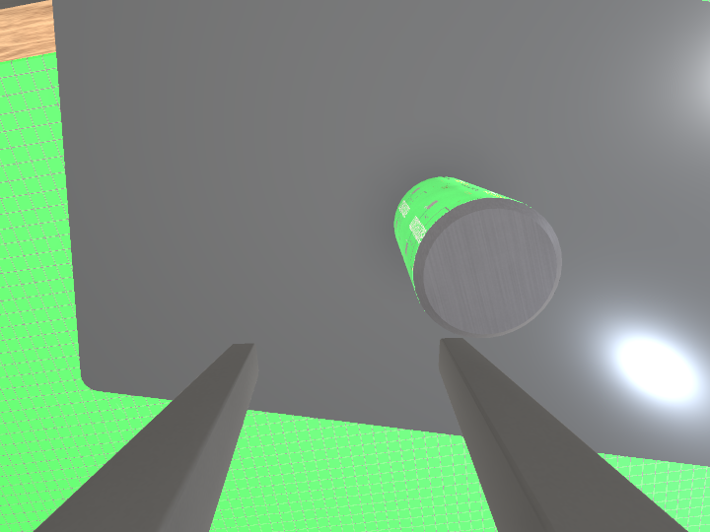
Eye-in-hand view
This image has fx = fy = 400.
pixel <215, 270> observed depth	0.307 meters
depth to the can at <476, 256>	0.174 meters
range to pixel <139, 167>	0.285 meters
